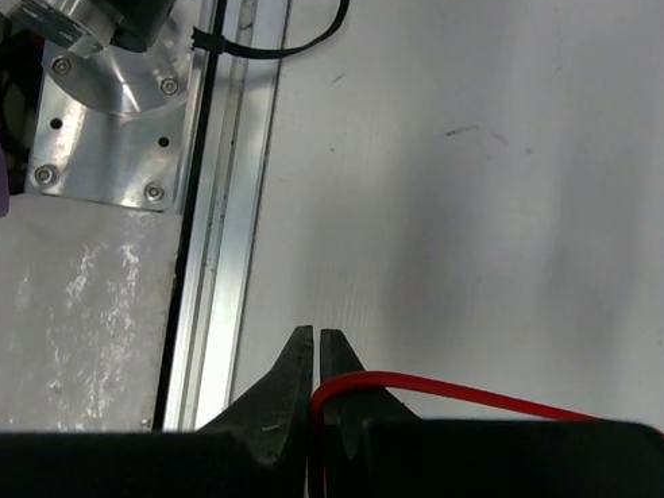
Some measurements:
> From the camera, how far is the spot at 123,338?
0.306 m
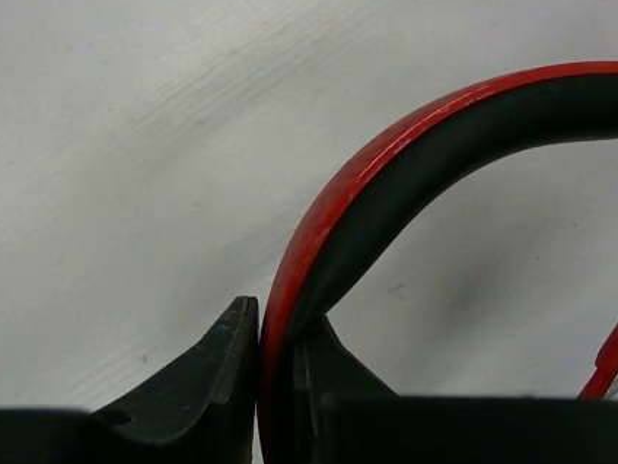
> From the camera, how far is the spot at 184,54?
0.256 m
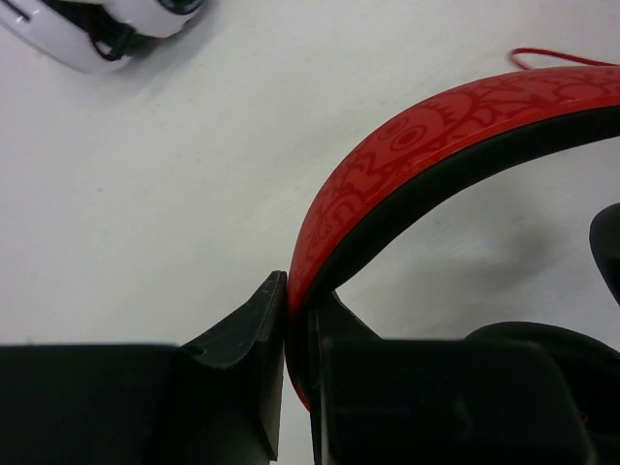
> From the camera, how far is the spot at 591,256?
0.257 m
